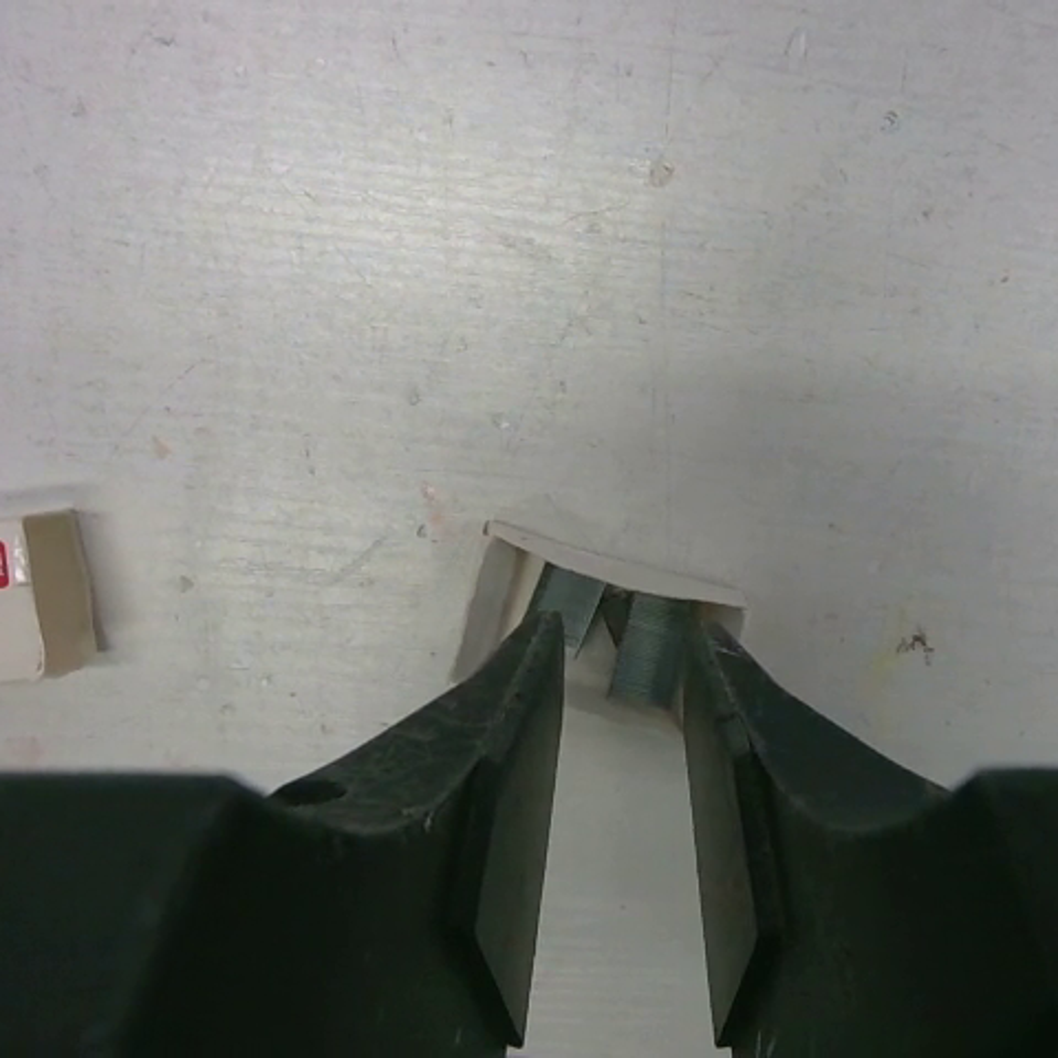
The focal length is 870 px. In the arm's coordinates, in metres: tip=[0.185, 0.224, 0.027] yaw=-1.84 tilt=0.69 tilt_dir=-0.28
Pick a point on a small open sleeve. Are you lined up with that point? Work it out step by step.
Small open sleeve: pixel (600, 565)
Spot straight below the gripper: (622, 602)
Gap right in the picture ≈ -0.004 m
Gap up in the picture ≈ 0.007 m
Picture right, in the arm's axes = (cos(yaw), sin(yaw)) = (cos(-1.84), sin(-1.84)) = (-0.266, -0.964)
Picture up, in the arm's axes = (-sin(yaw), cos(yaw)) = (0.964, -0.266)
Move = gap right · picture right + gap up · picture up = -0.004 · (-0.266, -0.964) + 0.007 · (0.964, -0.266) = (0.008, 0.002) m
New position = tip + move = (0.185, 0.224) + (0.008, 0.002) = (0.193, 0.226) m
Distance to move = √(0.008² + 0.002²) = 0.008 m
Lined up (within 0.02 m)? 0.008 < 0.02, so yes
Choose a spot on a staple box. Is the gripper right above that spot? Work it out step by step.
Staple box: pixel (5, 596)
Spot straight below the gripper: (622, 602)
Gap right in the picture ≈ -0.110 m
Gap up in the picture ≈ 0.004 m
Picture right, in the arm's axes = (cos(yaw), sin(yaw)) = (cos(-1.84), sin(-1.84)) = (-0.266, -0.964)
Picture up, in the arm's axes = (-sin(yaw), cos(yaw)) = (0.964, -0.266)
Move = gap right · picture right + gap up · picture up = -0.110 · (-0.266, -0.964) + 0.004 · (0.964, -0.266) = (0.033, 0.105) m
New position = tip + move = (0.185, 0.224) + (0.033, 0.105) = (0.218, 0.329) m
Distance to move = √(0.033² + 0.105²) = 0.110 m
Lined up (within 0.02 m)? 0.110 ≥ 0.02, so no
